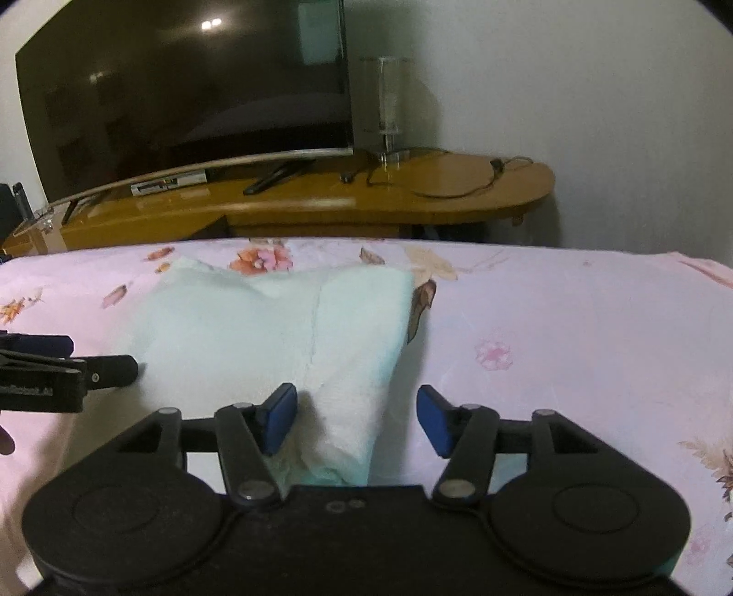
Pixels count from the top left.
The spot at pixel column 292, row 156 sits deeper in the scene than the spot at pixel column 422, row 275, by 43.2 cm.
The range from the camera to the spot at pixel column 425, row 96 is 77.0 cm.
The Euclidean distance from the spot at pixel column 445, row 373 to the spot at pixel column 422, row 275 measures 10.1 cm.
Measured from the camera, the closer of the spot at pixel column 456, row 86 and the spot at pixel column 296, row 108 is the spot at pixel column 296, row 108.
